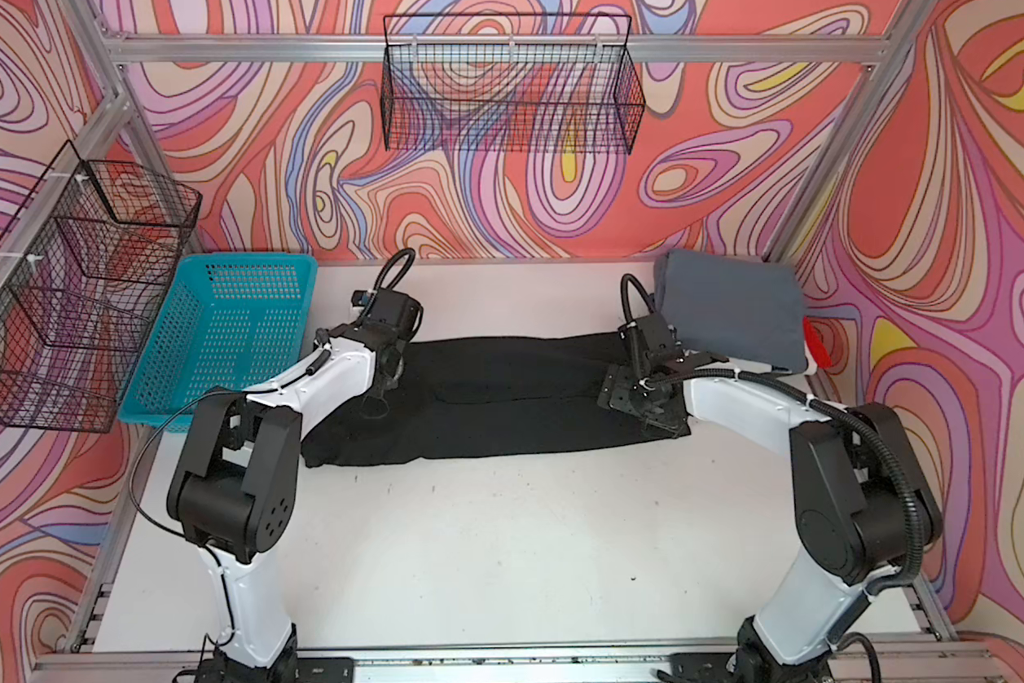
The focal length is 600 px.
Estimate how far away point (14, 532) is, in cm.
74.3
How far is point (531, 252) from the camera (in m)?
1.280
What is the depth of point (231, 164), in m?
1.104
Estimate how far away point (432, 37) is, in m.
0.937
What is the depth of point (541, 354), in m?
1.110
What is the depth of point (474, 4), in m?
0.909
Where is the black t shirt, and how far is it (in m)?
(464, 394), 1.022 m
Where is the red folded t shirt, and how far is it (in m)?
(821, 353), 1.055 m
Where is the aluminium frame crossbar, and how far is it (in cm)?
(118, 47), 91.1 cm
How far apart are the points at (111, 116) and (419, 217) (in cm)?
54.8
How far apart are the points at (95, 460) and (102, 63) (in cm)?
60.9
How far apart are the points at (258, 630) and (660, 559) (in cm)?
55.7
